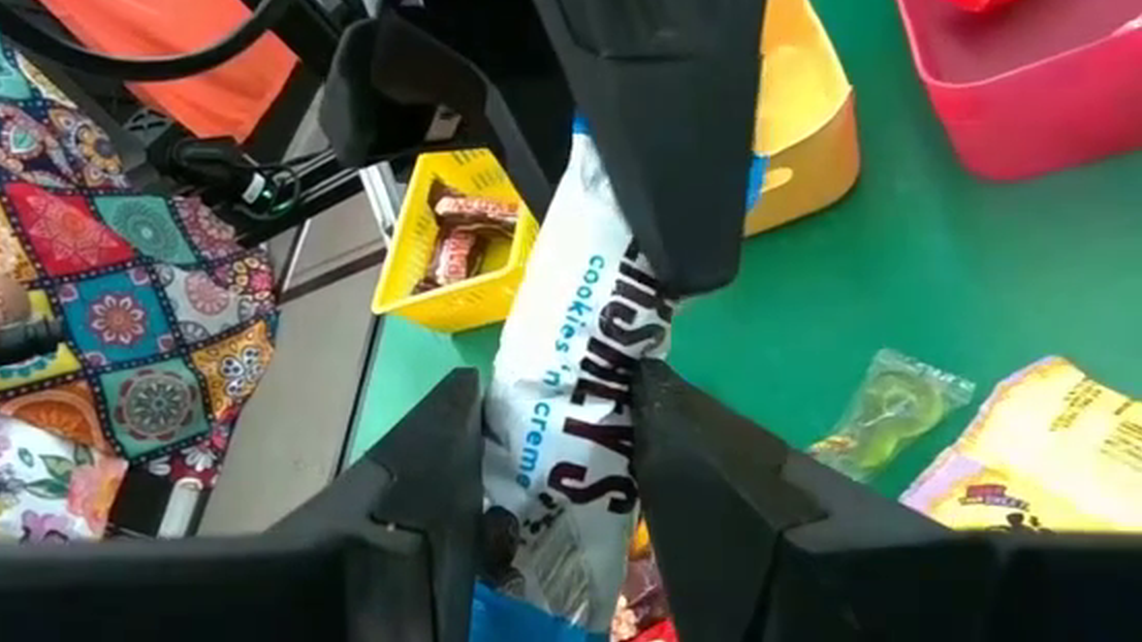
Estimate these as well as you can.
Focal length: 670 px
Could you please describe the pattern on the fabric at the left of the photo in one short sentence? The fabric has a colourful patchwork of squares with floral, medallion-like designs.
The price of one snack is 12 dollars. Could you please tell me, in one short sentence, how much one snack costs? One snack costs 12 dollars.
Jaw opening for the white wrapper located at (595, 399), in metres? 0.021 m
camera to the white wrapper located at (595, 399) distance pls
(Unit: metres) 0.098 m
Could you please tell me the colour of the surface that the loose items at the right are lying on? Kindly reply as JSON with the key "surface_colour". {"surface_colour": "green"}
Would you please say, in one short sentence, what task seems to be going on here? A gripper seems to be picking up or moving a wrapped candy bar.
